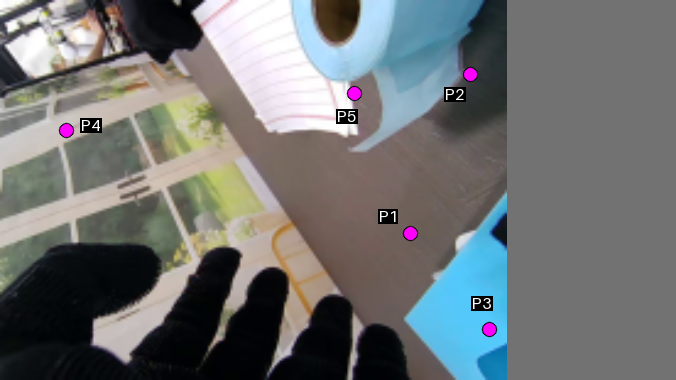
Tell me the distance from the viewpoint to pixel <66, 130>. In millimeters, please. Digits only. 771
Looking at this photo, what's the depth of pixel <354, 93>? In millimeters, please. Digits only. 284
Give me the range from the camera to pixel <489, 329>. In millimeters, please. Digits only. 177
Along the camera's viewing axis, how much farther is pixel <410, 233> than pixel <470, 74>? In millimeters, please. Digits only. 109
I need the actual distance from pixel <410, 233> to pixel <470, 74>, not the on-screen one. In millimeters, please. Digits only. 157
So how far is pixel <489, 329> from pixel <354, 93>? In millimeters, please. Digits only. 204
